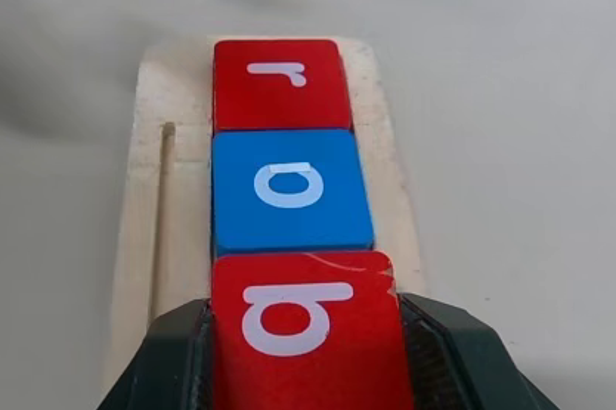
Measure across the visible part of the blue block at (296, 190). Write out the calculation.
Real span ≈ 3.2 cm
Endpoints: (213, 194), (364, 187)
Span in pixels = √((364 − 213)² + (194 − 187)²) = 151 px
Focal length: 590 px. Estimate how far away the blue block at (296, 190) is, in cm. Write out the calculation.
Depth = focal length × real span ÷ span in pixels = 590 × 3.2 ÷ 151 = 12.5 cm
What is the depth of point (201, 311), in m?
0.094
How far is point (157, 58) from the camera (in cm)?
16.0
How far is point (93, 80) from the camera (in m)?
0.157
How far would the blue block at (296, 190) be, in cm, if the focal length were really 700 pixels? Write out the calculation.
Depth = focal length × real span ÷ span in pixels = 700 × 3.2 ÷ 151 = 14.8 cm
